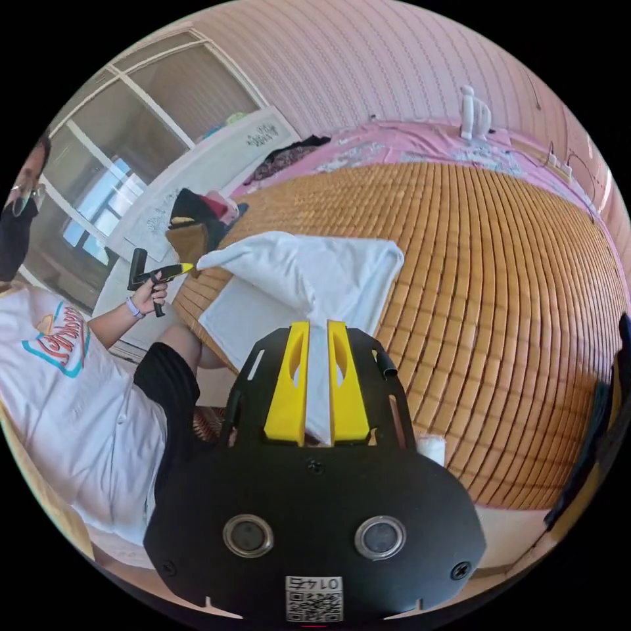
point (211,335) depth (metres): 0.435
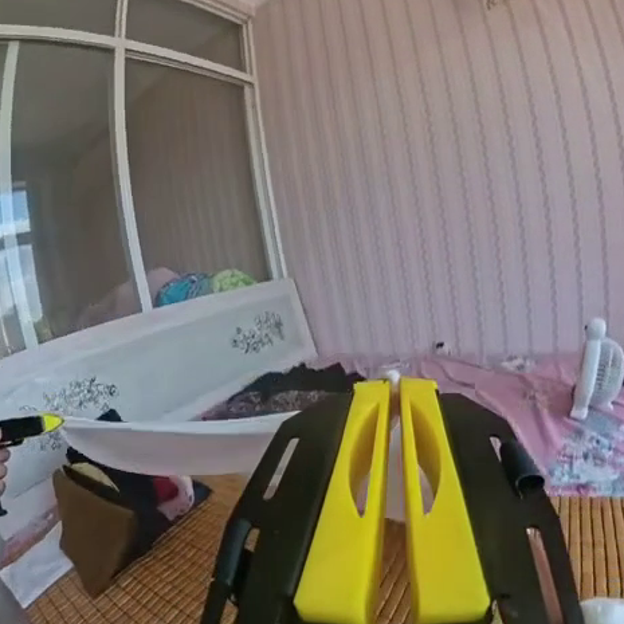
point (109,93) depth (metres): 1.586
